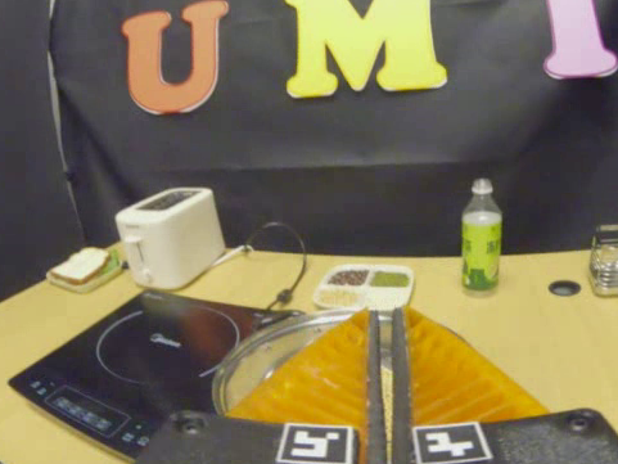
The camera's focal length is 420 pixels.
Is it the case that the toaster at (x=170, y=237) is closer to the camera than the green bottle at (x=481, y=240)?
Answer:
no
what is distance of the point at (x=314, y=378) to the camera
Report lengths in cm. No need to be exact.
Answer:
About 11 centimetres from the camera.
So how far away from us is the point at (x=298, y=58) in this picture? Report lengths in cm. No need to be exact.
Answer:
It's roughly 84 centimetres from the lens.
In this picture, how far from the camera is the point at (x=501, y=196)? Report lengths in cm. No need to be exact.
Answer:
Maybe 82 centimetres.
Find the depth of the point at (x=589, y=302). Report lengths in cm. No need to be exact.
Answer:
Close to 54 centimetres.
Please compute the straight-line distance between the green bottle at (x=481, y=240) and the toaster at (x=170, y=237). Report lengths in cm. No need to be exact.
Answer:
About 52 centimetres apart.
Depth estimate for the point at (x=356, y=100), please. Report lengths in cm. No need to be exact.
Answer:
It's about 84 centimetres away.
